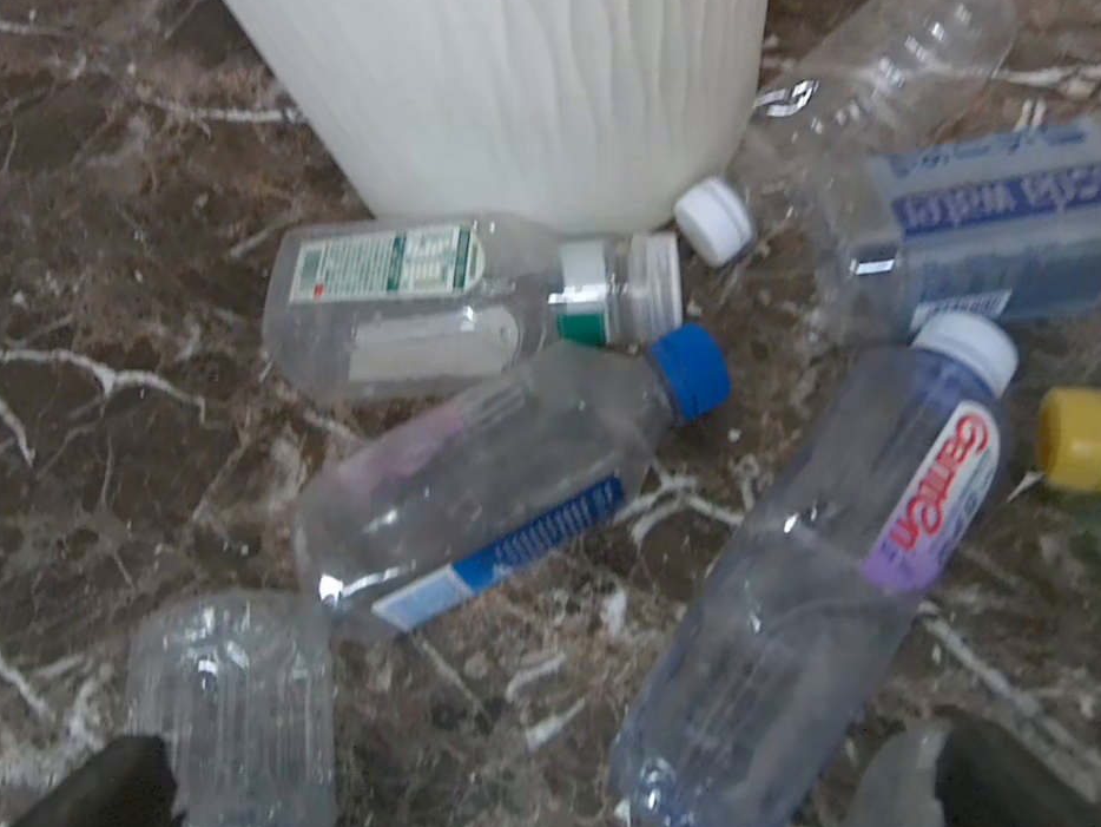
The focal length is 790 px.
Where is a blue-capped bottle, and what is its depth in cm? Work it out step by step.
Location: (1041, 222)
Edge pixels: (1037, 127), (1073, 312)
Size in pixels = sqrt((1073 - 1037)^2 + (312 - 127)^2) = 188 px
Real size ≈ 6.4 cm
Depth = focal length * real size / size in pixels = 790 * 6.4 / 188 = 26.9 cm
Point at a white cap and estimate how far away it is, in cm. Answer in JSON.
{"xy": [962, 335], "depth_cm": 26.6}
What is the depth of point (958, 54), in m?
0.325
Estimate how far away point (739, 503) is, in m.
0.296
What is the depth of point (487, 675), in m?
0.283
